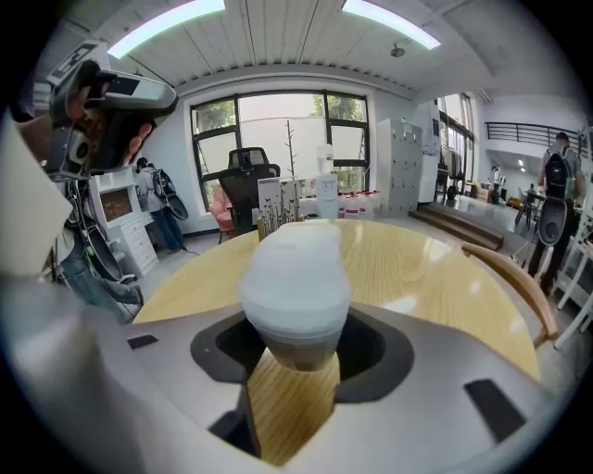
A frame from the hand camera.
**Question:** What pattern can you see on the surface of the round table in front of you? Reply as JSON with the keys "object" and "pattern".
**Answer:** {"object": "round table", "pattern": "wood grain"}

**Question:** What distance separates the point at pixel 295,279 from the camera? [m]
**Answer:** 0.07 metres.

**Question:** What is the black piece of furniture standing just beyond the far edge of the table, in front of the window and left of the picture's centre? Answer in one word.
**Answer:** Chair

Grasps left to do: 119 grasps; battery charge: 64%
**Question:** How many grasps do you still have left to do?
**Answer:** 119 grasps

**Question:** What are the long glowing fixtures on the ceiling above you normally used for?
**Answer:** Lighting the room

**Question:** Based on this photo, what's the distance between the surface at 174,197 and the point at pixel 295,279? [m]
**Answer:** 2.69 metres.

